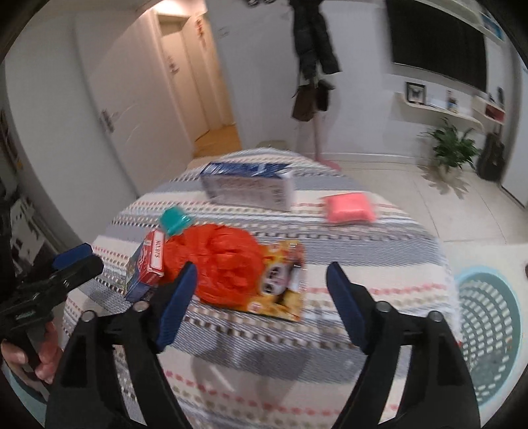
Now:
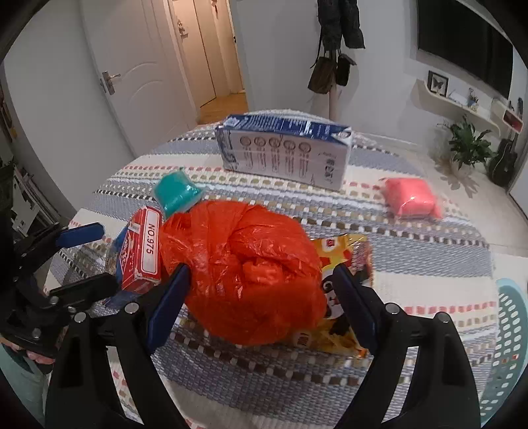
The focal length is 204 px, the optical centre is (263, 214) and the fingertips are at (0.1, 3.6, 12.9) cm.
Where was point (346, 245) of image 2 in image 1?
[286, 247]
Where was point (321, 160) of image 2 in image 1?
[271, 191]
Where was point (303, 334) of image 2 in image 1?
[256, 304]
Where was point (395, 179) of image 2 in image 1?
[332, 196]
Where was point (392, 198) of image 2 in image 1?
[329, 211]
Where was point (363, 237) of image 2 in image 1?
[298, 240]
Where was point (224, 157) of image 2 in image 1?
[208, 194]
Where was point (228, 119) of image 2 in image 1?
[208, 166]
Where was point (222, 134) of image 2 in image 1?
[204, 179]
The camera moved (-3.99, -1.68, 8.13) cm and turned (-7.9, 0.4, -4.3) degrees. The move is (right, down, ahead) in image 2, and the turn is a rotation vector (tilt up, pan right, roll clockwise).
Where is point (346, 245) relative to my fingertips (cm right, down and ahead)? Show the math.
Match in image 1: (286, 247)
Lens distortion: too large to triangulate
Depth by eye ≈ 14.6 cm
Right of the camera ≈ 6.3 cm
Down from the camera ≈ 2.4 cm
Offset = (right, down, depth) − fingertips = (6.3, 2.4, 14.6) − (0.1, 3.6, 12.9) = (6.2, -1.2, 1.7) cm
Between the fingers? no
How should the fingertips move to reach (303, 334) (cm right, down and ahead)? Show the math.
Match in image 1: (256, 304)
Lens distortion: too large to triangulate
Depth by eye ≈ 11.5 cm
Right of the camera ≈ 2.6 cm
Down from the camera ≈ 7.8 cm
Offset = (right, down, depth) − fingertips = (2.6, 7.8, 11.5) − (0.1, 3.6, 12.9) = (2.5, 4.2, -1.4) cm
Between the fingers? no
